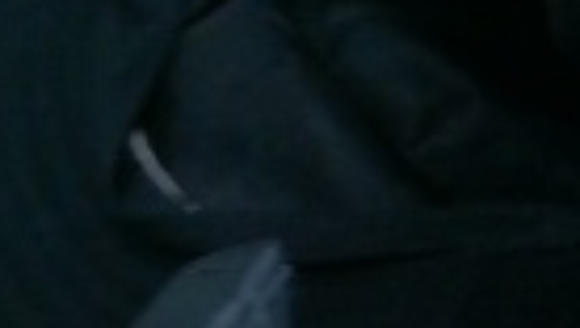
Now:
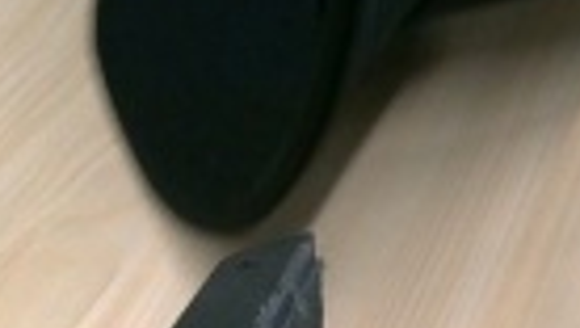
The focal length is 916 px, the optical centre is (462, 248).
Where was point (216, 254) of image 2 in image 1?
out of view
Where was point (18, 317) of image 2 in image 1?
out of view
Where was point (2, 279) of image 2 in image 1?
out of view
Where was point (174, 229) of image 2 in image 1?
out of view
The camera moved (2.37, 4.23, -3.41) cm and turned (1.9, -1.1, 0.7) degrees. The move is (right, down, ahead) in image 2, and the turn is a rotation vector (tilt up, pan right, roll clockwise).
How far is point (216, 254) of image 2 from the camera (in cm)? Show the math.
Match in image 1: out of view, so can't triangulate
Depth by eye ≈ 24.2 cm
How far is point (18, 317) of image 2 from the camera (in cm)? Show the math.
Match in image 1: out of view, so can't triangulate
Depth by eye ≈ 22.9 cm
